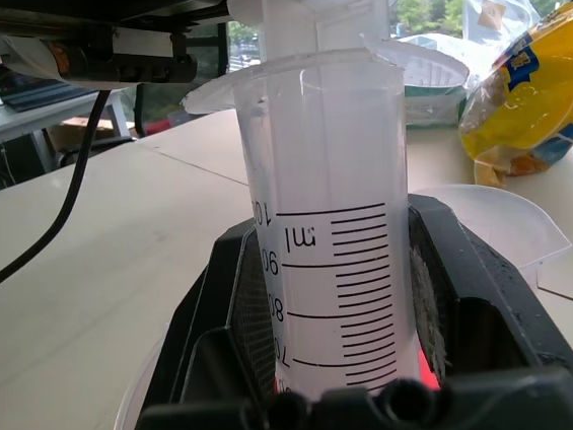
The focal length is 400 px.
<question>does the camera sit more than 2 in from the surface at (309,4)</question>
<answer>yes</answer>
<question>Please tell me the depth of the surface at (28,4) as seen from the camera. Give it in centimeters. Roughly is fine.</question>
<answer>10 cm</answer>
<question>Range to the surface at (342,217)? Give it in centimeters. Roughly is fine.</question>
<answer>8 cm</answer>
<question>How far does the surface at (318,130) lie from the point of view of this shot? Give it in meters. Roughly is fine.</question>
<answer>0.08 m</answer>
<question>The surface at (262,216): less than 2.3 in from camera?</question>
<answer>no</answer>
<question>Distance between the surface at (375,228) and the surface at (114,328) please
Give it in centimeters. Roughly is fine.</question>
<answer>24 cm</answer>
